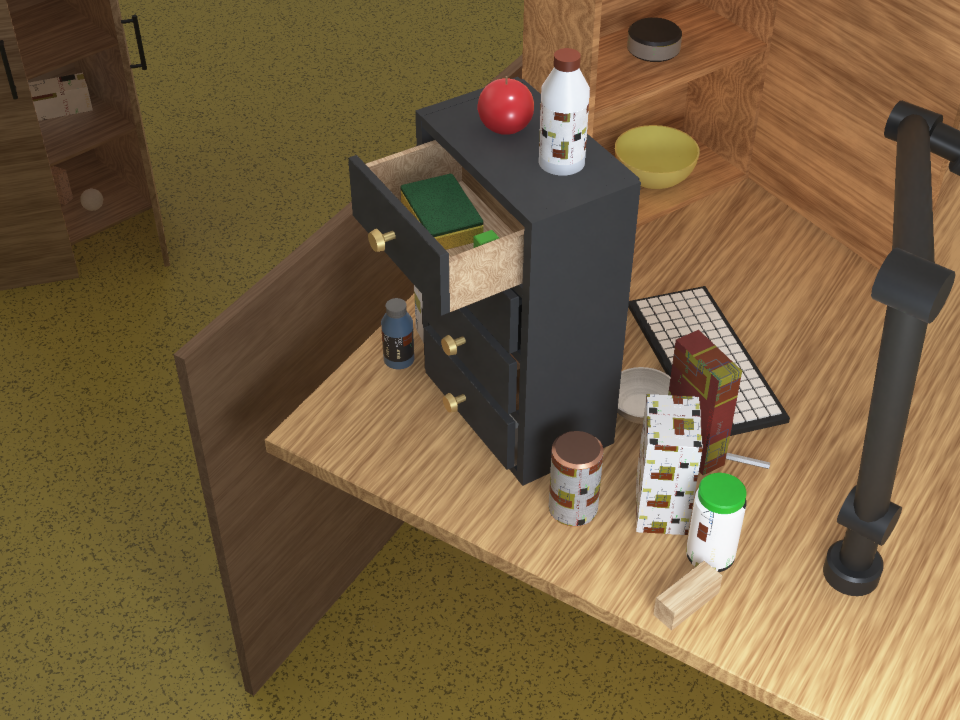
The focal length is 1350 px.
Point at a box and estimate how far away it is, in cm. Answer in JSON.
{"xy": [668, 464], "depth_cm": 168.7}
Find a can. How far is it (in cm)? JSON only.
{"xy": [575, 478], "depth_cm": 171.8}
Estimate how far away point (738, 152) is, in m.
2.336
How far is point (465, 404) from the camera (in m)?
1.883
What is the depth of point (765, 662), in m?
1.637
